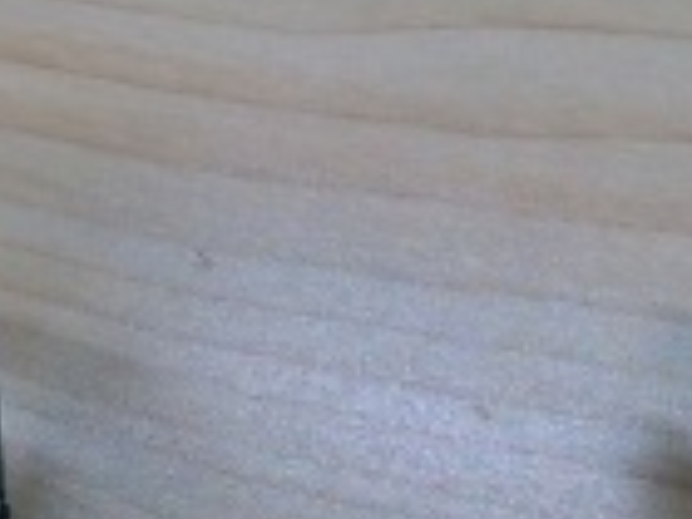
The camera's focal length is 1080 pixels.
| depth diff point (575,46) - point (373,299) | 20 mm |
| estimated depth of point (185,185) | 122 mm |
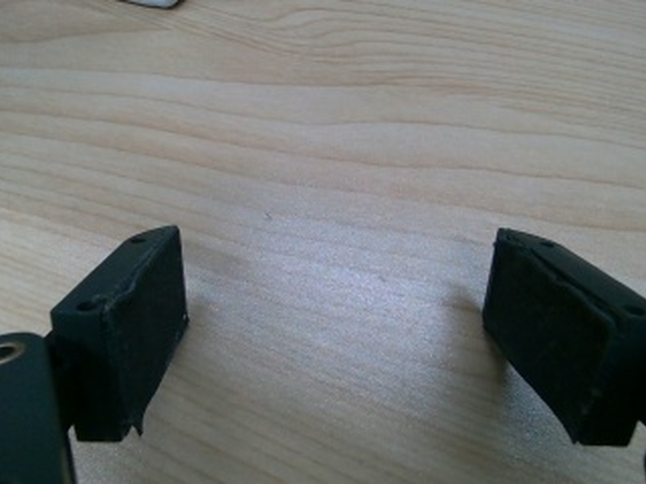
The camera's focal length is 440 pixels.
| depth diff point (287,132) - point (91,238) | 20 mm |
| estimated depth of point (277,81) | 141 mm |
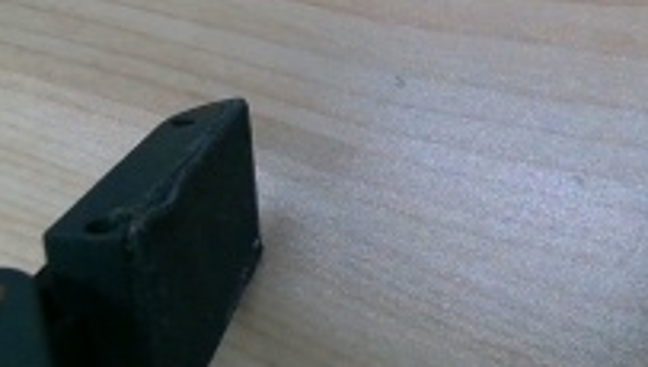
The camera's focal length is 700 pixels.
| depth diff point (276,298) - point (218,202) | 22 mm |
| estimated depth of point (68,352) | 67 mm |
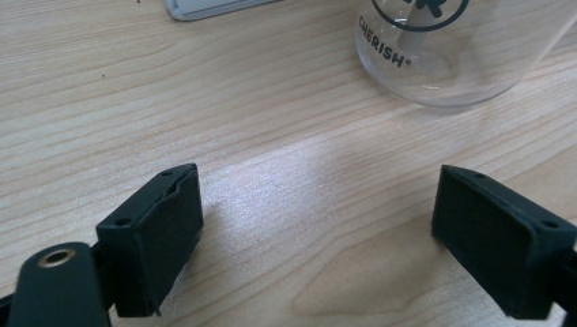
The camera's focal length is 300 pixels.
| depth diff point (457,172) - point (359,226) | -22 mm |
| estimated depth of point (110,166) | 113 mm |
